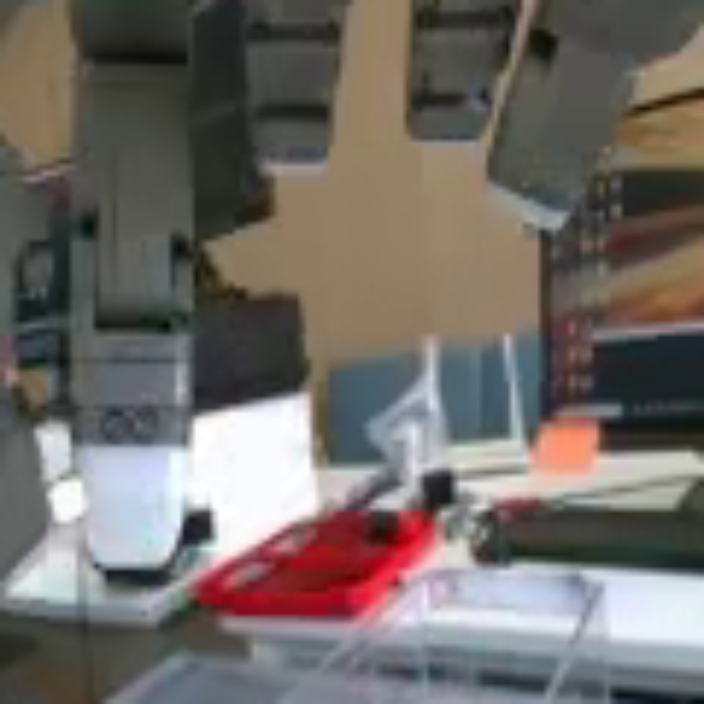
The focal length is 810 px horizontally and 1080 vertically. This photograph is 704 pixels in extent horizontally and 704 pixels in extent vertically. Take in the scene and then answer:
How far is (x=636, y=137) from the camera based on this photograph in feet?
3.671

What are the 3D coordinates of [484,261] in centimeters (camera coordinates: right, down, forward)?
(43.7, -22.8, 282.5)

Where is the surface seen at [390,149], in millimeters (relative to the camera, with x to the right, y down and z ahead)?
(127, -540, 2952)

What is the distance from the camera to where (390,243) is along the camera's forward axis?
2958 mm

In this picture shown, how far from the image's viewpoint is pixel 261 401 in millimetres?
1373

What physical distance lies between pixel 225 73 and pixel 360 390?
1.551 m

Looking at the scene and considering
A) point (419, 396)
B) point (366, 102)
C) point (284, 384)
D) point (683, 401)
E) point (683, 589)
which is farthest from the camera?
point (366, 102)

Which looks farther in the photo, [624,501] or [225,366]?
[225,366]

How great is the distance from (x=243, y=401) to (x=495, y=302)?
1.617m

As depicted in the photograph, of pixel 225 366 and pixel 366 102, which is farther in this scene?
pixel 366 102

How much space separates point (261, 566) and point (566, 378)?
0.464 meters

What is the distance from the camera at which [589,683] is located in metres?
0.389

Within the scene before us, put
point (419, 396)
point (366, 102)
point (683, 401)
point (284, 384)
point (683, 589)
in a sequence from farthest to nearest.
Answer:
point (366, 102) → point (284, 384) → point (419, 396) → point (683, 401) → point (683, 589)

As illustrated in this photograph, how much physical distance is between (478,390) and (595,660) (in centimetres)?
219.9

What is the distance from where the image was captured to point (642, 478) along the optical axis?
4.057ft

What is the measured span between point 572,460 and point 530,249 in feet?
5.652

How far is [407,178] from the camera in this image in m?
2.929

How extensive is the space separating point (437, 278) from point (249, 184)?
1.619 m

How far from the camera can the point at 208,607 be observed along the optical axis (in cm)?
92.4

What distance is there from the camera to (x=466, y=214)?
2.845 metres

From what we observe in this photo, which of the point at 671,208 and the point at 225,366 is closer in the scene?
the point at 671,208

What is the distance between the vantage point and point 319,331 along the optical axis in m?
3.077

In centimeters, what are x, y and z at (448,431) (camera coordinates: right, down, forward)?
(30.4, 19.4, 263.9)
